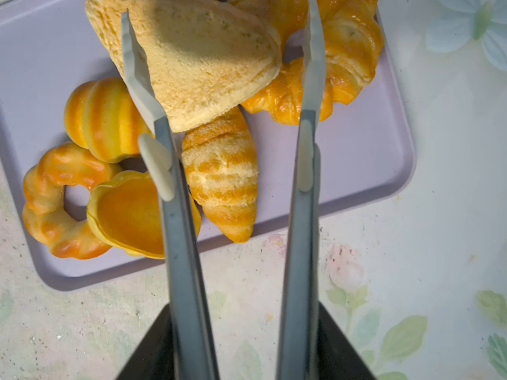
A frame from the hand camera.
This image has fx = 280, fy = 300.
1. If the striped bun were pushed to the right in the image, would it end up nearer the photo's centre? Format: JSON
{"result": "yes"}
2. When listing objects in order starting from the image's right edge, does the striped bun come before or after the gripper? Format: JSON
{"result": "after"}
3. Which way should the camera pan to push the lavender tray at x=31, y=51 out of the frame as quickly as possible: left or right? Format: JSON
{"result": "right"}
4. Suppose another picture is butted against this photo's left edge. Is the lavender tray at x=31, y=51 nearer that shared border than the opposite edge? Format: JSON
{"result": "yes"}
